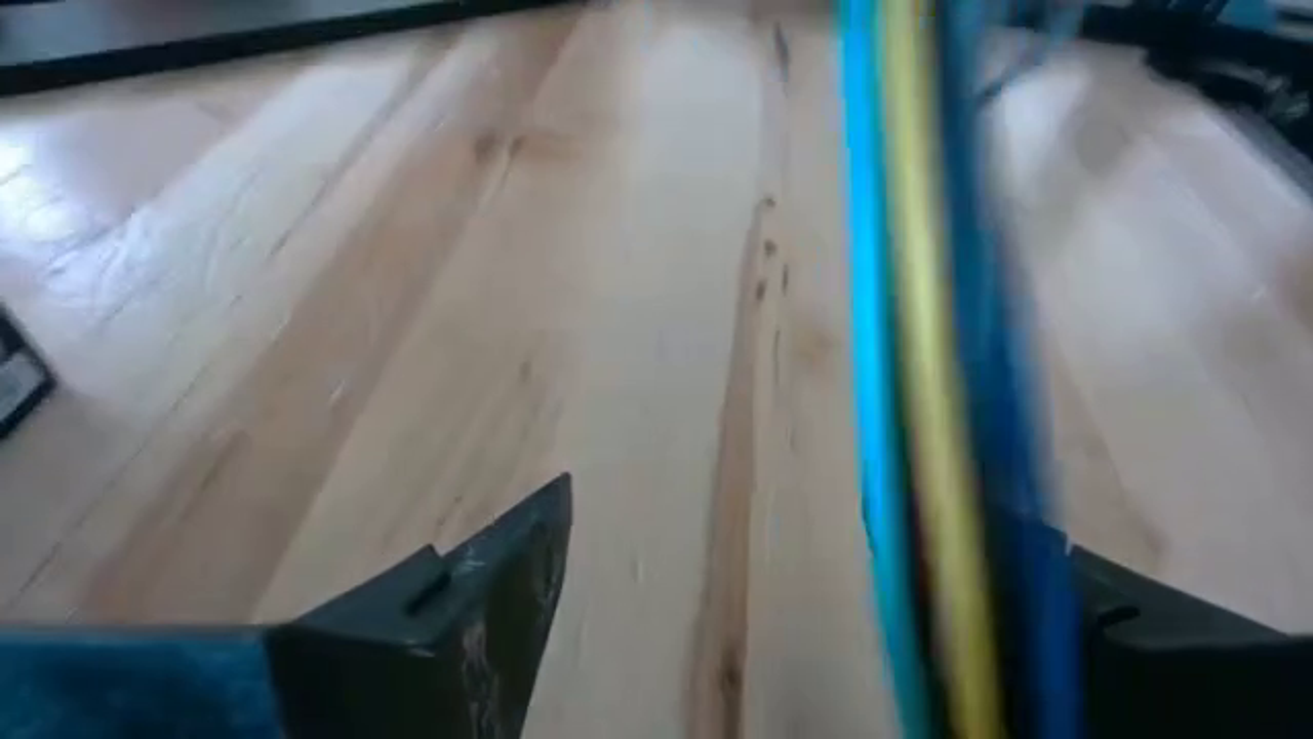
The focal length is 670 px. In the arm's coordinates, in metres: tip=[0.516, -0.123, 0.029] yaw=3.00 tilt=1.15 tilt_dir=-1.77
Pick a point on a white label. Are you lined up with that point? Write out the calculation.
White label: at (21, 372)
Spot straight below the gripper: (693, 578)
Error right in the image: about -0.142 m
Error up in the image: about 0.033 m
Image right, in the arm's axes = (cos(yaw), sin(yaw)) = (cos(3.00), sin(3.00)) = (-0.990, 0.141)
Image up, in the arm's axes = (-sin(yaw), cos(yaw)) = (-0.141, -0.990)
Move = error right * image right + error up * image up = -0.142 * (-0.990, 0.141) + 0.033 * (-0.141, -0.990) = (0.136, -0.053) m
Goal = tip + move = (0.516, -0.123) + (0.136, -0.053) = (0.652, -0.176) m
Distance to move = sqrt(0.136^2 + (-0.053)^2) = 0.146 m
Lined up (within 0.02 m)? 0.146 >= 0.02, so no
